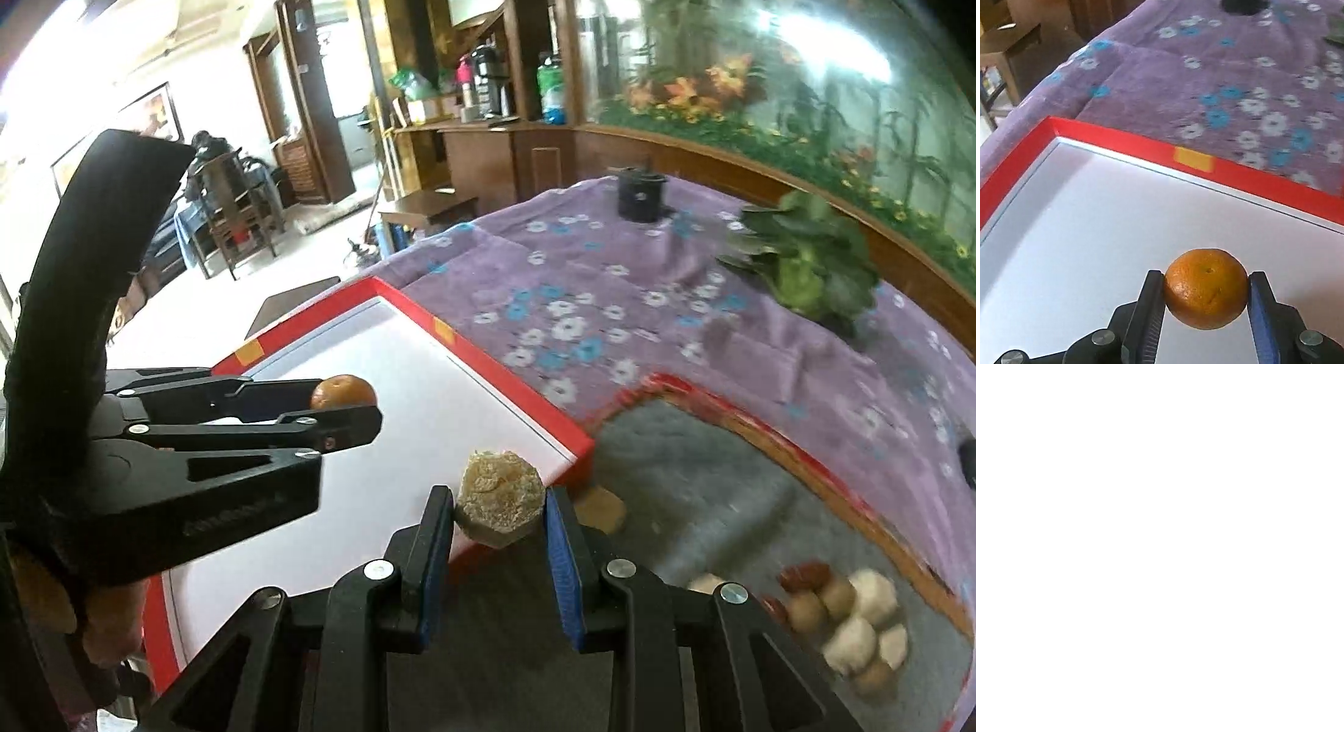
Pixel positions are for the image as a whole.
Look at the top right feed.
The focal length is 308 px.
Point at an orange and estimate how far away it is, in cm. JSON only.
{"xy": [1205, 288], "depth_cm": 10.7}
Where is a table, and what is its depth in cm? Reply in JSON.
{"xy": [1258, 92], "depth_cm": 27.3}
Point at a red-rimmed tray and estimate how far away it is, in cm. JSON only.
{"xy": [1299, 201], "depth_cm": 18.5}
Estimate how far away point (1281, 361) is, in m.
0.071
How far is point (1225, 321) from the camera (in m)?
0.109
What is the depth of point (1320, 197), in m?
0.176
